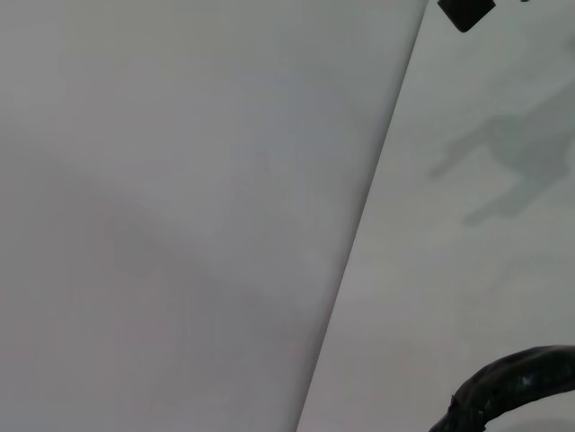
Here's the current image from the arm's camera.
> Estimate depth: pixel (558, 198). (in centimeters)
About 42.6 cm from the camera.
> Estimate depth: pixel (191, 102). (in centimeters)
About 40.6 cm from the camera.
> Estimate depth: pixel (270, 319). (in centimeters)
About 45.1 cm from the camera.
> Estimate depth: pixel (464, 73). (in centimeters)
About 57.9 cm from the camera.
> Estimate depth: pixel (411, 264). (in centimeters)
About 48.1 cm from the camera.
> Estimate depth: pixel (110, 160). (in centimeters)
About 35.1 cm from the camera.
